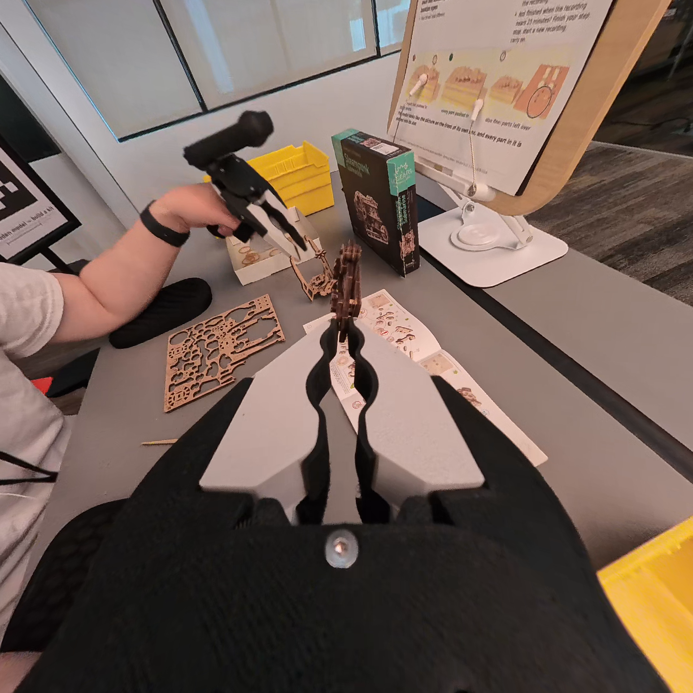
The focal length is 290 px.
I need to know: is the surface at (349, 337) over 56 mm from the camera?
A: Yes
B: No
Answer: A
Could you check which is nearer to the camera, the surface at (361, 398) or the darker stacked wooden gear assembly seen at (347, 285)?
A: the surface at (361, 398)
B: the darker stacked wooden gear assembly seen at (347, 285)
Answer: B
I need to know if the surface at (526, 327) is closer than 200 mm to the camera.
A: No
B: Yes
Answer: A
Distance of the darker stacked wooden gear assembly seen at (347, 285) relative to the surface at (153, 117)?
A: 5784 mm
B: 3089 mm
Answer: B
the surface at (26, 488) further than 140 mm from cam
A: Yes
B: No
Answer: A
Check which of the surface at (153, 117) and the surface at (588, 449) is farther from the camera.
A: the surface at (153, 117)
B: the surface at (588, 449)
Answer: A
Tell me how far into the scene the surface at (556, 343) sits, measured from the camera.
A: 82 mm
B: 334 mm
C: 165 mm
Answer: B
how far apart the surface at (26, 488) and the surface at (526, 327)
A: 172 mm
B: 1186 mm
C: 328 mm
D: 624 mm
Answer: D
